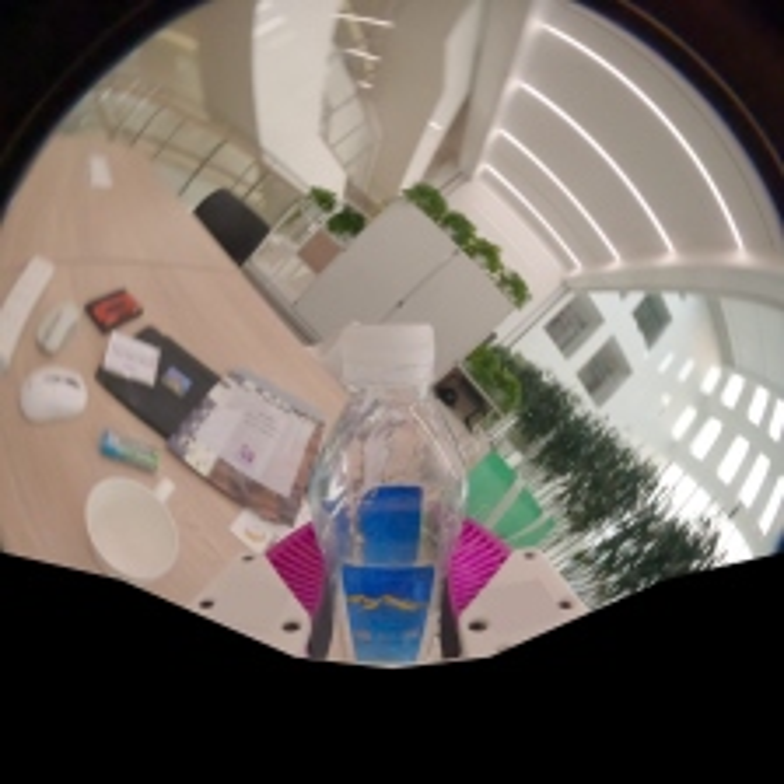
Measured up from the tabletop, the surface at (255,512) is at 0.000 m.
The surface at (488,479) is 0.209 m above the tabletop.
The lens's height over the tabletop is 0.350 m.
